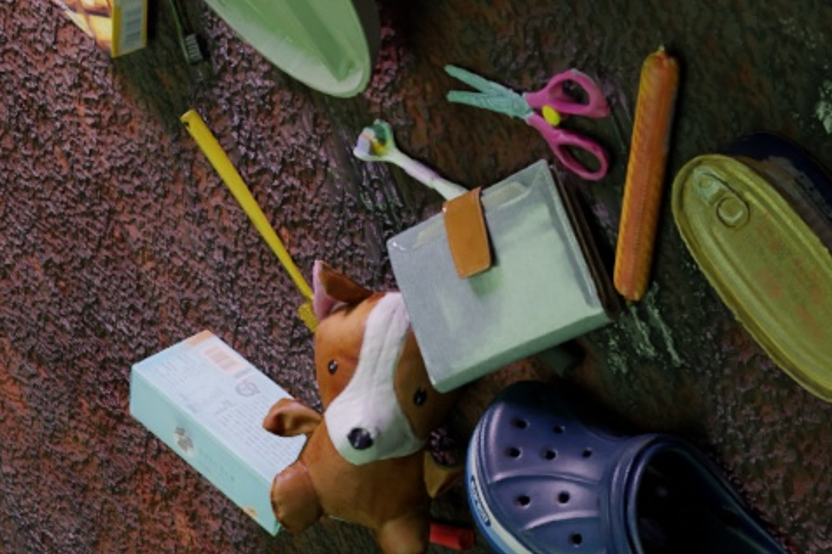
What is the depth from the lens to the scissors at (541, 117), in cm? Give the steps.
Edge pixels: (444, 68), (610, 166)
Physical span parallel to the image plane ≈ 11.3 cm
Apparent span = √((610 - 444)² + (166 - 68)²) = 193 px
Focal length ≈ 1600 px
Distance from the camera = focal length × physical span / apparent span = 1600 × 11.3 / 193 = 93.7 cm
